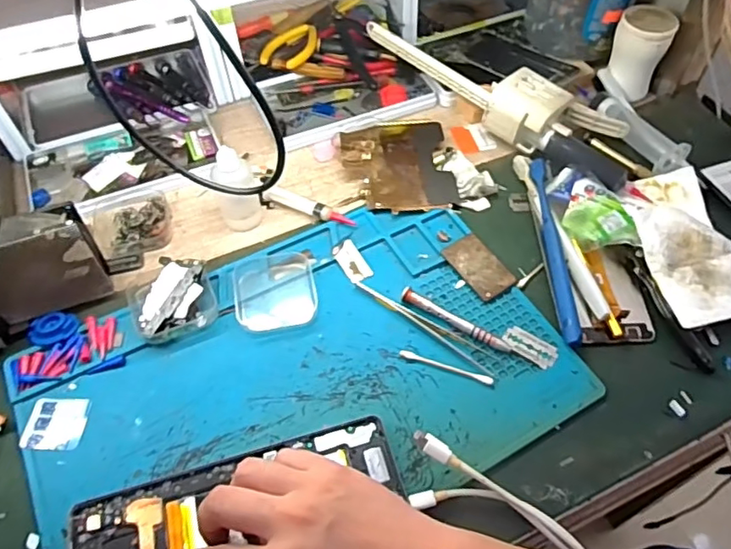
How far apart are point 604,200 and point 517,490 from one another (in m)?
0.260

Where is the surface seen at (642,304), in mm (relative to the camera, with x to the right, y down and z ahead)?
(222, 24, 456)

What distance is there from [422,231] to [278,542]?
0.289 meters

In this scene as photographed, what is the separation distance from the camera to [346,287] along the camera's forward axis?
0.477m

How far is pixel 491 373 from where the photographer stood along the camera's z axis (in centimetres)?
43.0

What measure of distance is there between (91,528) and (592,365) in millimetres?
360

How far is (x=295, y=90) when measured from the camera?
25.02 inches

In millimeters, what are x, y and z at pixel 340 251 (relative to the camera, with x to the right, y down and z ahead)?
(-21, -20, 498)

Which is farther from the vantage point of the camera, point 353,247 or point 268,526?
point 353,247

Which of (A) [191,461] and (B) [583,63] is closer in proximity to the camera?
(A) [191,461]

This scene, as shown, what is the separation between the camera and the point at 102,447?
40.7 centimetres

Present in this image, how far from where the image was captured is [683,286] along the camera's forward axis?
448 mm

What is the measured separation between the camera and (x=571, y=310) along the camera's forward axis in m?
0.448

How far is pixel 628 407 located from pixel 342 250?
0.255 meters

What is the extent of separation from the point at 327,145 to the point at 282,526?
0.385 metres

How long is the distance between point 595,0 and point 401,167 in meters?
0.267

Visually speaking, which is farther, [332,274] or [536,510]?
[332,274]

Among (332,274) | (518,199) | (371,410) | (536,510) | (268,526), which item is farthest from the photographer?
(518,199)

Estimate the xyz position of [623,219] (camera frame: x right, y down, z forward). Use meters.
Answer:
(0.217, -0.046, 0.478)

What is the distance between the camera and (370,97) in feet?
2.066

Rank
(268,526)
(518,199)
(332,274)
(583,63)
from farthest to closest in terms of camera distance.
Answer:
(583,63), (518,199), (332,274), (268,526)

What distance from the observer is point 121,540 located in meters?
0.368

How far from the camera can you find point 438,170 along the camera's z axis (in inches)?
21.56
